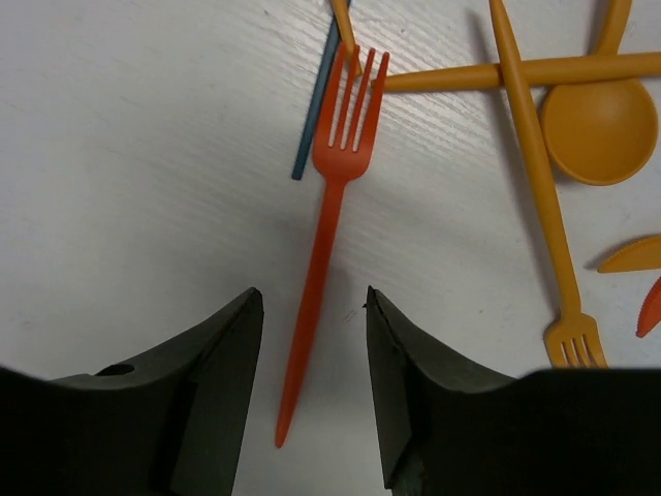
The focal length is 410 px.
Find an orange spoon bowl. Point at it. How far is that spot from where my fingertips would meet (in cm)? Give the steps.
Where the fingertips would meet: pixel (313, 299), depth ≈ 14.9 cm
Orange spoon bowl: pixel (600, 126), depth ≈ 14.7 cm
Ahead = object depth - fingertip depth = 14.7 - 14.9 = -0.2 cm
Right of the fingertips ≈ 10.6 cm
Down from the fingertips ≈ -6.4 cm
Distance = sqrt(ahead^2 + right^2 + down^2) = sqrt((-0.2)^2 + 10.6^2 + (-6.4)^2) = 12.4 cm
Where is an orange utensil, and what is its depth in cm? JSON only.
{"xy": [341, 164], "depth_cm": 15.8}
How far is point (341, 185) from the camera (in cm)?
16.0
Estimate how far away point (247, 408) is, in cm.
12.5
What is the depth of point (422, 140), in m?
0.157
